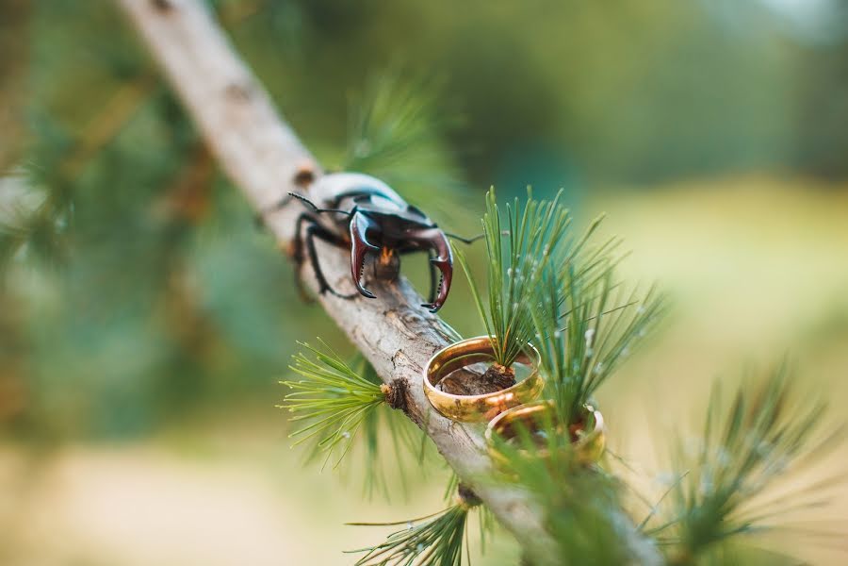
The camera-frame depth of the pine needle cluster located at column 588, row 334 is 6.3 in.
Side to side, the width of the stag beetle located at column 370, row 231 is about 1.0 in.
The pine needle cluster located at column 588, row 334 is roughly 1.0 in across.
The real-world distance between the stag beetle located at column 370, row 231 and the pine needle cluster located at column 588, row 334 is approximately 2.1 in.
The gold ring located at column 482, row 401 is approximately 0.8 in in width.
